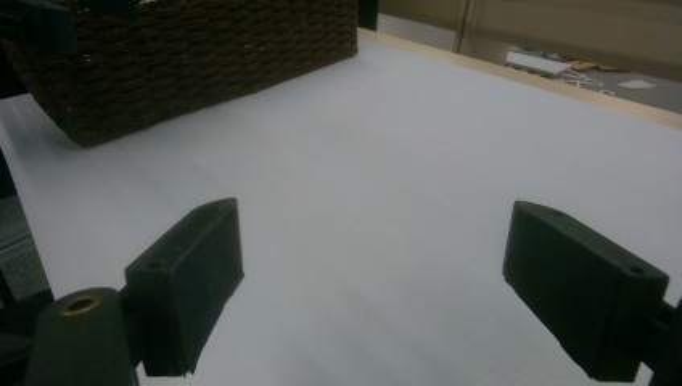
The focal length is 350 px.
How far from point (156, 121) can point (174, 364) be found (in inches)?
14.13

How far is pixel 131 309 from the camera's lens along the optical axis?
0.066 m

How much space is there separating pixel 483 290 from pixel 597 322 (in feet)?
0.474

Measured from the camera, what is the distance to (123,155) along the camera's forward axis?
32.9 centimetres

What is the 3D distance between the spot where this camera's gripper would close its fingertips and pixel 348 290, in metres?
0.111

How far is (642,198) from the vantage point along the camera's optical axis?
0.267 metres

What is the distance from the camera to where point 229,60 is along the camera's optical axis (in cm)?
39.1

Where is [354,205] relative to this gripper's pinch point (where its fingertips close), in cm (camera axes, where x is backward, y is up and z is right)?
(-15.6, -0.3, 0.2)

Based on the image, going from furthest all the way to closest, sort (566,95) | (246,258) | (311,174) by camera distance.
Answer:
(566,95), (311,174), (246,258)

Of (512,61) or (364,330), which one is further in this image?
(512,61)

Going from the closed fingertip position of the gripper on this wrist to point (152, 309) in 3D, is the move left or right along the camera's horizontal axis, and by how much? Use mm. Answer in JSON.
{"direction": "left", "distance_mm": 45}

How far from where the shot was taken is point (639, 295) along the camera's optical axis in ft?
0.215

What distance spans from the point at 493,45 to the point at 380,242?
2052mm

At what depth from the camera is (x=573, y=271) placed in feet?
0.252

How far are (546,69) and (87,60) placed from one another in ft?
7.743

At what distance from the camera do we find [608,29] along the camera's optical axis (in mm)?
1307

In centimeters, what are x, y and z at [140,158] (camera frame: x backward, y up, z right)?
(-32.3, 3.2, -18.5)

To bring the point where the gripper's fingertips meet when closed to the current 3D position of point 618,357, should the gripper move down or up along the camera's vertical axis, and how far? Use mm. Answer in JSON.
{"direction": "down", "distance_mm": 27}

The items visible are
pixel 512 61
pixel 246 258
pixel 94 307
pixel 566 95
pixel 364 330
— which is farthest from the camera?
pixel 512 61

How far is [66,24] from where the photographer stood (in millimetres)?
191

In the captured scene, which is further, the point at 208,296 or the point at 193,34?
the point at 193,34

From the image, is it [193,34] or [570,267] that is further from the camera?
[193,34]

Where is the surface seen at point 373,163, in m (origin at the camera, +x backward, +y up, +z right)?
(-0.311, 0.026, 0.030)

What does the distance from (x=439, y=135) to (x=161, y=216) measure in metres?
0.257

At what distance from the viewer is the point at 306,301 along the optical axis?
0.673 ft

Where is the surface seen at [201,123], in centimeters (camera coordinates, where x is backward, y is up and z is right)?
(-37.3, 7.5, -14.8)

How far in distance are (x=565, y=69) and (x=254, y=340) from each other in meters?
2.497
